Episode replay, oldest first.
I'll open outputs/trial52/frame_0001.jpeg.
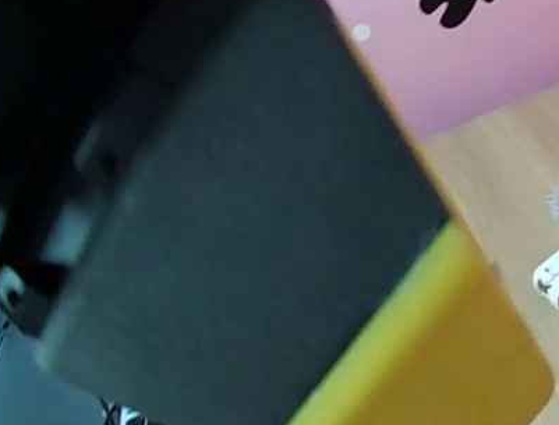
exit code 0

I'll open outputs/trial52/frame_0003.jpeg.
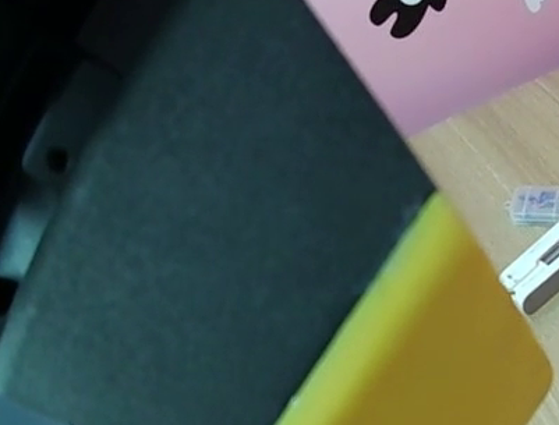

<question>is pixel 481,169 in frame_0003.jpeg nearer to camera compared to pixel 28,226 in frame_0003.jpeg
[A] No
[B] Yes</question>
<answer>A</answer>
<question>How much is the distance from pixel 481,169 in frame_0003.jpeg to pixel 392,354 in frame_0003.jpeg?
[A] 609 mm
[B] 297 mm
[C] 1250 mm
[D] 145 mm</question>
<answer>A</answer>
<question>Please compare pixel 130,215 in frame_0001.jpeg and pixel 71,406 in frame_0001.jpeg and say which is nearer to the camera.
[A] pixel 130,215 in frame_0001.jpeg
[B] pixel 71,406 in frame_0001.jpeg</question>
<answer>A</answer>
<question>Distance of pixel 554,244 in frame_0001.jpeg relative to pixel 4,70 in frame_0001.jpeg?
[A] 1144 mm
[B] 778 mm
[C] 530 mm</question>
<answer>C</answer>
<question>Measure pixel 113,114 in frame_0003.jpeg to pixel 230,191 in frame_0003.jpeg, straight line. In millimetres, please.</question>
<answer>15 mm</answer>
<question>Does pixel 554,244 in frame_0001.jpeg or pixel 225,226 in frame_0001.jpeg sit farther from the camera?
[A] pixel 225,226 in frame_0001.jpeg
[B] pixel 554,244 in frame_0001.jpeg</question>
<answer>B</answer>
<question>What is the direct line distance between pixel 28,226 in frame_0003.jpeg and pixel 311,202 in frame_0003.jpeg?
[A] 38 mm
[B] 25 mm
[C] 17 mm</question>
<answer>A</answer>
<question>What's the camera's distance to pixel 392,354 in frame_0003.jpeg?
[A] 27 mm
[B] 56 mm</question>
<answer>B</answer>
